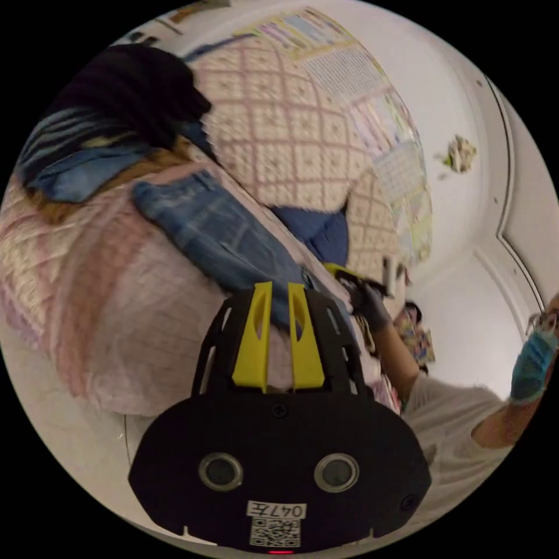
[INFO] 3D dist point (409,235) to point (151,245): 2.63m
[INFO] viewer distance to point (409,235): 1.82m
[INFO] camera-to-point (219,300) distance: 0.29m
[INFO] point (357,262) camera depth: 1.25m
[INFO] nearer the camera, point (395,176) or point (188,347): Point (188,347)
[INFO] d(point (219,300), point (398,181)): 1.96m
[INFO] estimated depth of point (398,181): 1.25m
